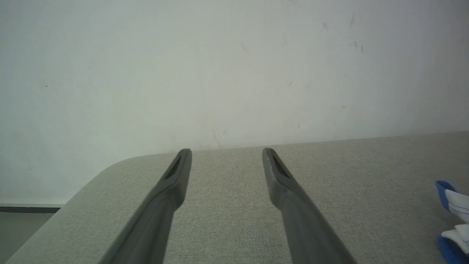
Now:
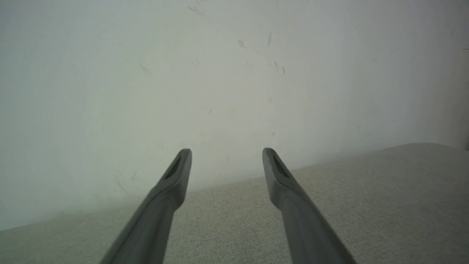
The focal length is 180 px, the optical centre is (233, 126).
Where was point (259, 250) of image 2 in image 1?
[331, 179]
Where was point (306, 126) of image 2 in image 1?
[377, 103]
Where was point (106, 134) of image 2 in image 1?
[212, 98]
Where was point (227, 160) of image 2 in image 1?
[298, 127]
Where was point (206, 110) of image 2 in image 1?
[287, 83]
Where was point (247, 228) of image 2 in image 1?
[320, 167]
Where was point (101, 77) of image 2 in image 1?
[214, 55]
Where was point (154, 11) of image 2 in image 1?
[256, 2]
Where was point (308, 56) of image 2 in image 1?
[388, 36]
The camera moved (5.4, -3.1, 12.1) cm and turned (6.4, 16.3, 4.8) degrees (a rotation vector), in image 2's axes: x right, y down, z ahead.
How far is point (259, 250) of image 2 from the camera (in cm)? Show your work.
Same point in image 1: (331, 179)
Lens distortion: small
Corrected for the turn = (331, 179) rotated by (-6.4, -16.3, -4.8) degrees = (279, 189)
Shift in y = 189 - 250 = -61 px
Pixels from centre = 189 - 126 = 63 px
Depth = (focal length × move down - pixels from centre × move ahead) / shift = (180 × (-3.1) - 63 × 12.1) / (-61) = (-558 - 762.3) / (-61) = -1320.3 / (-61) = 21.6 cm
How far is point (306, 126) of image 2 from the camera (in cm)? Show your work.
Same point in image 1: (377, 103)
Lens distortion: small
Corrected for the turn = (377, 103) rotated by (-6.4, -16.3, -4.8) degrees = (305, 117)
Shift in y = 117 - 126 = -9 px, too small to triangulate
Depth by eye ≈ 49.3 cm
